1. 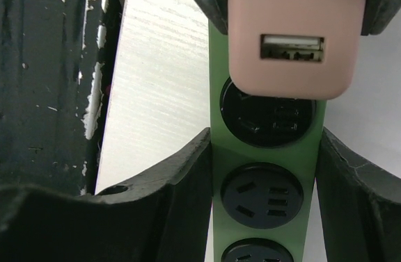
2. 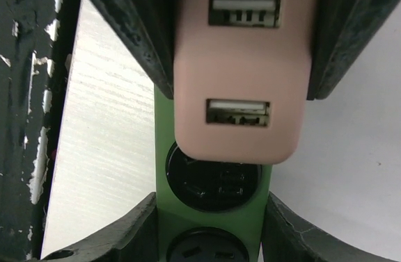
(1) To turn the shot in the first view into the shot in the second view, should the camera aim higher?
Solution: Yes.
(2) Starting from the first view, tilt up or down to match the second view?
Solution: Up.
